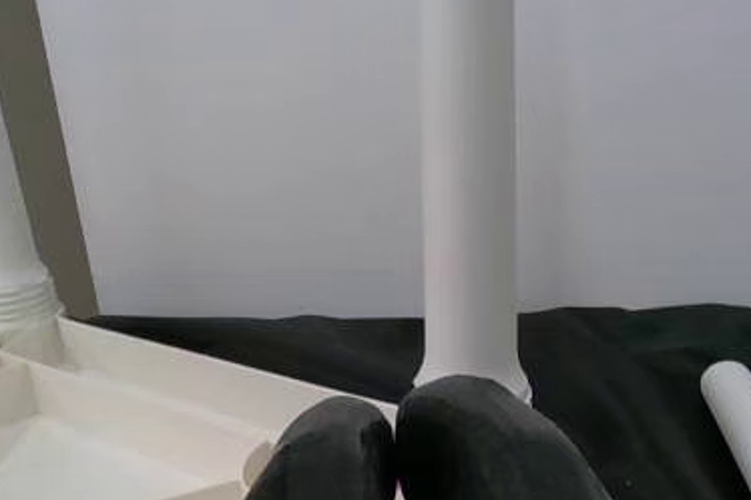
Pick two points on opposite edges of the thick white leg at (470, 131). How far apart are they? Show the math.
True span ≈ 3.1 cm
Edge pixels: (422, 131), (515, 131)
Span in the image = 515 − 422 = 93 px
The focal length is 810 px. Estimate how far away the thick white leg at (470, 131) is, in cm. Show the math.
Depth = focal length × true span ÷ span in the image = 810 × 3.1 ÷ 93 = 27.0 cm
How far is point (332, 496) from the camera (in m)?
0.072
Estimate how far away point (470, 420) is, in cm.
8.2
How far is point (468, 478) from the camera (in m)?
0.075
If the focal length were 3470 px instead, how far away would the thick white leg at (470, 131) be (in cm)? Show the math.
Depth = focal length × true span ÷ span in the image = 3470 × 3.1 ÷ 93 = 115.7 cm
